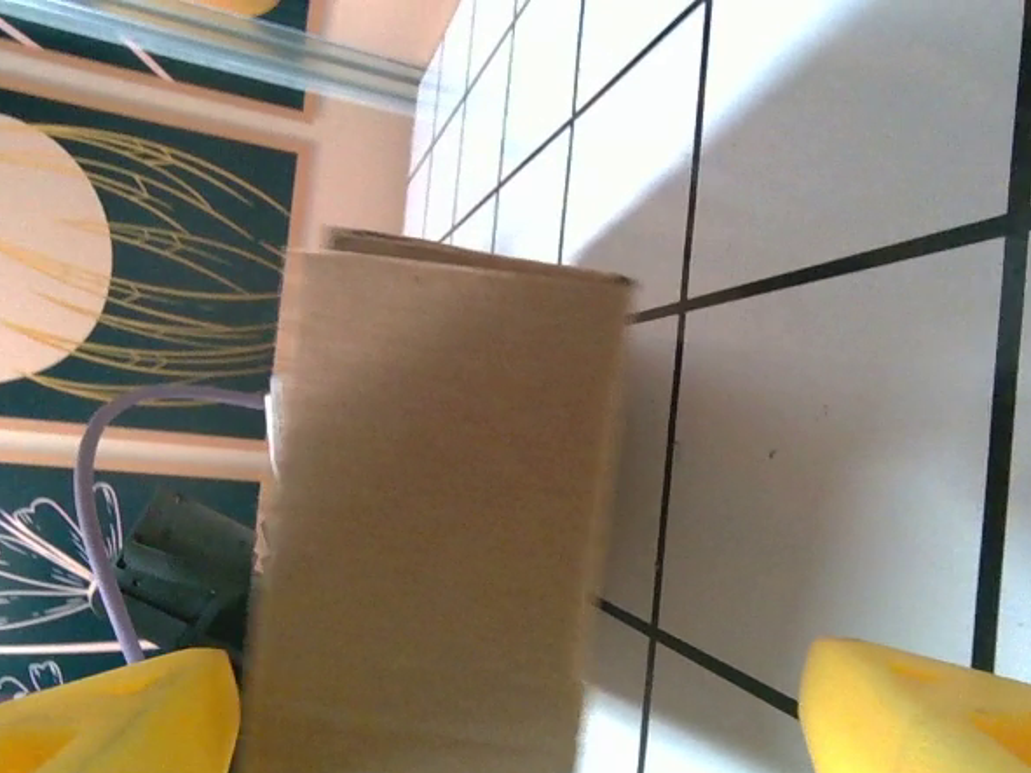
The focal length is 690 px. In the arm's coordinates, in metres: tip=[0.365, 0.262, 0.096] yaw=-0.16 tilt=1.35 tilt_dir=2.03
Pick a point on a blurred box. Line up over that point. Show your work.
Blurred box: at (433, 524)
Where the gripper would land: (962, 689)
Offset right in the picture: about -0.003 m
Offset up in the picture: about 0.022 m
Picture right, in the arm's axes = (cos(yaw), sin(yaw)) = (cos(-0.16), sin(-0.16)) = (0.987, -0.159)
Picture up, in the arm's axes = (-sin(yaw), cos(yaw)) = (0.159, 0.987)
Move = offset right * picture right + offset up * picture up = -0.003 * (0.987, -0.159) + 0.022 * (0.159, 0.987) = (0.001, 0.022) m
Target = tip + move = (0.365, 0.262) + (0.001, 0.022) = (0.366, 0.284) m
Distance to move = sqrt(0.001^2 + 0.022^2) = 0.022 m
Lined up before moving (within 0.02 m)? 0.022 >= 0.02, so no
